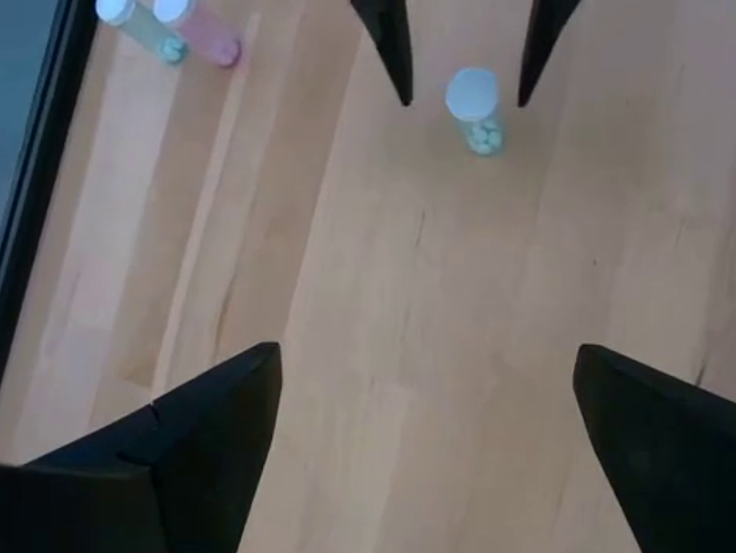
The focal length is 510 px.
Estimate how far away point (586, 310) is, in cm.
28.2
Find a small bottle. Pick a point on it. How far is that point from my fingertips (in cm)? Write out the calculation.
Where the fingertips would meet: pixel (427, 375), depth ≈ 11.0 cm
Small bottle: pixel (472, 93), depth ≈ 25.4 cm
Forward = object depth - fingertip depth = 25.4 - 11.0 = 14.4 cm
Right of the fingertips ≈ 3.6 cm
Down from the fingertips ≈ -11.6 cm
Straight-line distance = √(forward² + right² + down²) = √(14.4² + 3.6² + (-11.6)²) = 18.8 cm
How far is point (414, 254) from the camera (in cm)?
31.7
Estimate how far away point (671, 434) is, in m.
0.075
